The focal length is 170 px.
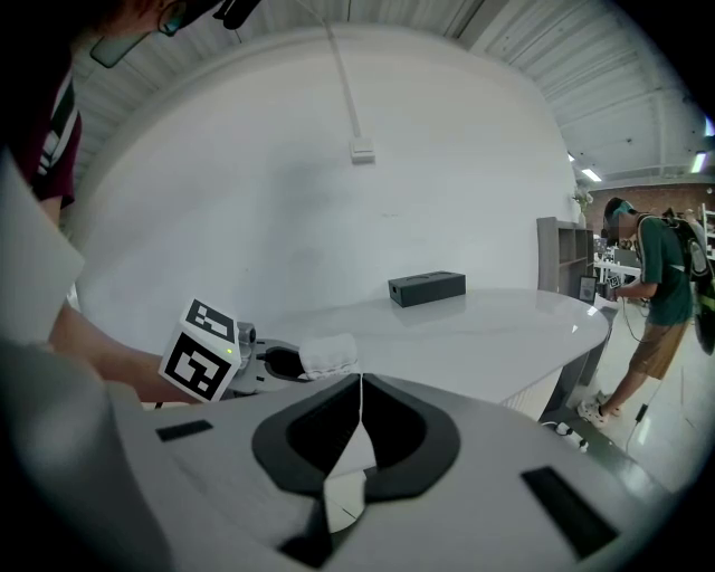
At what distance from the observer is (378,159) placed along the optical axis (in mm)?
554

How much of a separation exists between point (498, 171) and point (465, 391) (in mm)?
1013

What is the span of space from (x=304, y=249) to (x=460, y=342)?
0.562 metres

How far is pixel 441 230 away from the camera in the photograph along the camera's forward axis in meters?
0.634

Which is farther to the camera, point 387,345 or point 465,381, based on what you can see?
point 387,345

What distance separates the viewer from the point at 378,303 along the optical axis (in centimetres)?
61.0

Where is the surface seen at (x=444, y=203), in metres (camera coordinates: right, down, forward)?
(0.346, -0.355, 0.613)

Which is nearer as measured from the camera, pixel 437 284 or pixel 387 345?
pixel 387 345

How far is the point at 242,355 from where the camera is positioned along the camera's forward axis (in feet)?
0.504

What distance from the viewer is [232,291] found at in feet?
1.944

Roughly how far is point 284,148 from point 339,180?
0.874ft

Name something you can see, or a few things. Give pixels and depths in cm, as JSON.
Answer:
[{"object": "container", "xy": [326, 356], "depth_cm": 20.0}]

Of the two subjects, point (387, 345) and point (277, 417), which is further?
point (387, 345)

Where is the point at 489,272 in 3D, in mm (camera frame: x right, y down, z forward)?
(623, -84, 695)

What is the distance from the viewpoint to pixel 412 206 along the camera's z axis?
0.604 m

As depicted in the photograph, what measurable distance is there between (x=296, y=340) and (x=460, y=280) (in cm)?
54.5

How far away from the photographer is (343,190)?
1.863 feet

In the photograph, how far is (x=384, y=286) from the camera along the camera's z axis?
65.5cm
